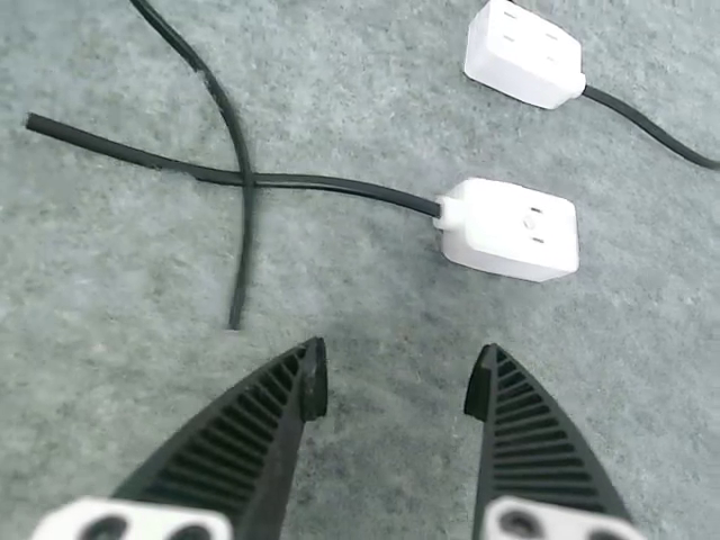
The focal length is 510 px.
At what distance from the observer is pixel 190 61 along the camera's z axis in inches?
6.77

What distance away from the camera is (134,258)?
150mm

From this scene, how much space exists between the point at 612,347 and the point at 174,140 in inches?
7.34

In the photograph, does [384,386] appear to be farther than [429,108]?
No

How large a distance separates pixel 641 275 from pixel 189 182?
19.6 cm

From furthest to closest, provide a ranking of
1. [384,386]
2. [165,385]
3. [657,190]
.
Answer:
[657,190] > [384,386] > [165,385]

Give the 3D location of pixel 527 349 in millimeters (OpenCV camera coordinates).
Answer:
(60, 30, 195)

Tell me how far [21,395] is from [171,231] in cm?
5.9

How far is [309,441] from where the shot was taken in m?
0.155

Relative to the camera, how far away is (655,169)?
25.6cm

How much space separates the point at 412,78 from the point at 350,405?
13.4 cm

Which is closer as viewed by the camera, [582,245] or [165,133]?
[165,133]

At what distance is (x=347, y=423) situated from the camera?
0.527 feet

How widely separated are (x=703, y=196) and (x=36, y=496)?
308 millimetres

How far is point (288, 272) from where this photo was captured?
167 millimetres

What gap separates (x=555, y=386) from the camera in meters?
0.196

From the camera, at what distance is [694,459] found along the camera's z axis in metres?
0.213

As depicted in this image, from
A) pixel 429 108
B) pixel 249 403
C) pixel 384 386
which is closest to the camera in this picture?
pixel 249 403

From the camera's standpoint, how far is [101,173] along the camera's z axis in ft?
0.501

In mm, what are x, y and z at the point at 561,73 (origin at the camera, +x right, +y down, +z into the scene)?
(82, -85, 220)

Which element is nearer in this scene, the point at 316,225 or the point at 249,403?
the point at 249,403

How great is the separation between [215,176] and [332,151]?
0.044m

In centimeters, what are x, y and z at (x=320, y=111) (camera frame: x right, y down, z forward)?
(-1.9, -5.9, 18.8)
